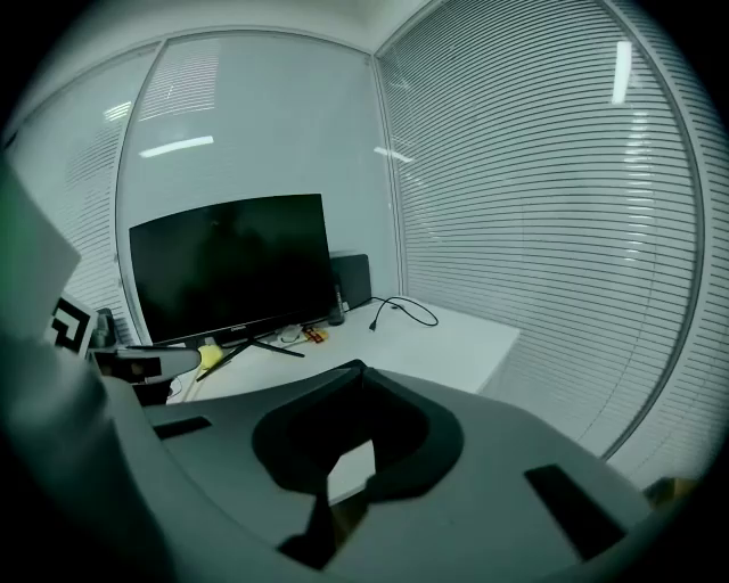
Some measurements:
Let me check the distance from the point at (352, 346) to the point at (262, 244).
[1] 38.8 centimeters [2] 140.3 centimeters [3] 91.4 centimeters [4] 59.6 centimeters
=> [1]
how far away is the point at (231, 268) from the point at (216, 193)
[1] 75.4 centimeters [2] 34.7 centimeters
=> [2]
How far away from the viewer does the point at (352, 346) sit?
[1] 28.5 centimeters [2] 16.4 centimeters [3] 49.6 centimeters
=> [3]
Tell me the distance from the camera to the point at (370, 347).
[1] 89.4 centimeters [2] 14.0 centimeters [3] 48.2 centimeters [4] 26.0 centimeters
=> [3]
Is the point at (231, 268) or the point at (499, 214) the nearer one?
[1] the point at (231, 268) [2] the point at (499, 214)
=> [1]
